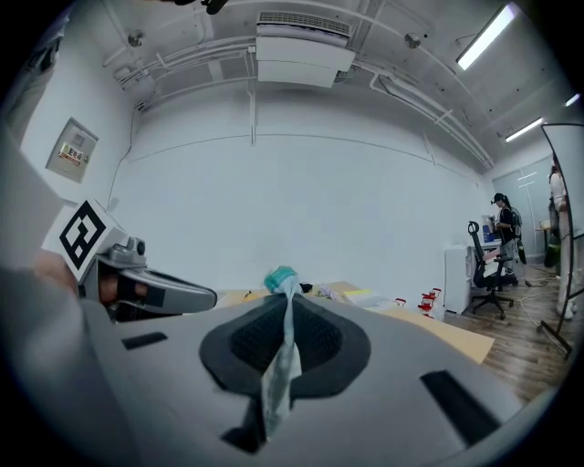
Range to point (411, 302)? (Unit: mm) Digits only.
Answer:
1097
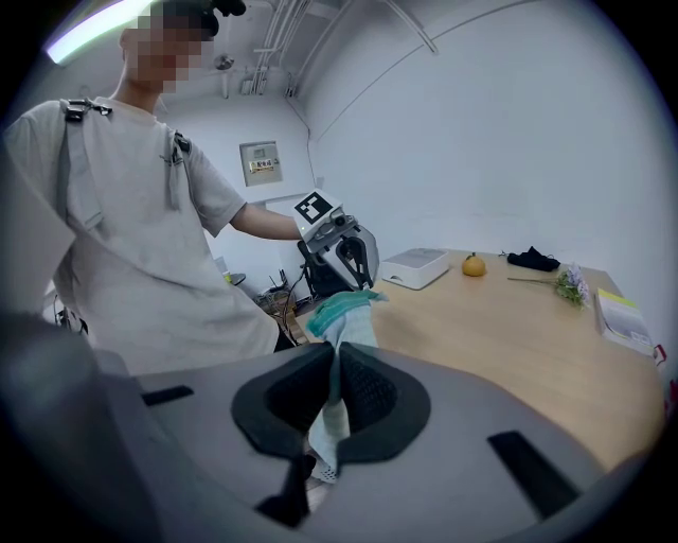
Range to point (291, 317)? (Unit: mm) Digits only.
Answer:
1907
